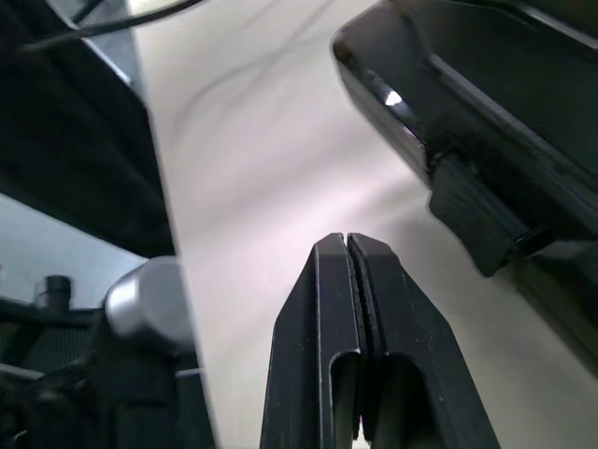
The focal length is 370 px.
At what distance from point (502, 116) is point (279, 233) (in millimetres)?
93

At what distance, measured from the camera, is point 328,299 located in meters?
0.066

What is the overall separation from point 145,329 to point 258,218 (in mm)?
214

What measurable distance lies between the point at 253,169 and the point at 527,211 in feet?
0.406

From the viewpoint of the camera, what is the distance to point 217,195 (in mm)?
182

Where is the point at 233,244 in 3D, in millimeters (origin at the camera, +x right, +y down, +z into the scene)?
(-27, 9, 164)

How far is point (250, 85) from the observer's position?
20.8cm

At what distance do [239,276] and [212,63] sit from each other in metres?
0.147

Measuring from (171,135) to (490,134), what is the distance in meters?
0.182

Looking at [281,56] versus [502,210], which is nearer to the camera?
[502,210]

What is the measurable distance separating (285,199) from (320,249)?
8.4 cm

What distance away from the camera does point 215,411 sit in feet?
0.444

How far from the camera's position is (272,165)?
17.4 cm

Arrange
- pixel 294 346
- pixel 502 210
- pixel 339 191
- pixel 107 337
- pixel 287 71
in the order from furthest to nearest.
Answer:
pixel 107 337 > pixel 287 71 > pixel 339 191 > pixel 502 210 > pixel 294 346

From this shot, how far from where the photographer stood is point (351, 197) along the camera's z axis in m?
0.143

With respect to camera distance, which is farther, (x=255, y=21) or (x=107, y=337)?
(x=107, y=337)

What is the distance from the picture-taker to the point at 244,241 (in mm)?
162

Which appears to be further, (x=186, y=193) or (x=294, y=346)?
(x=186, y=193)

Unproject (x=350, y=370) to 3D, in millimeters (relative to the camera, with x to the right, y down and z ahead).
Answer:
(9, 24, 60)

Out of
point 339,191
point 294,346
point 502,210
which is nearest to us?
point 294,346

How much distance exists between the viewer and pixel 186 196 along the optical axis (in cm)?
19.2

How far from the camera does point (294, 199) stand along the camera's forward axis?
159 millimetres

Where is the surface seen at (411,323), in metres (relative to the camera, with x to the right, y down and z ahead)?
(0.020, 0.017, 0.063)
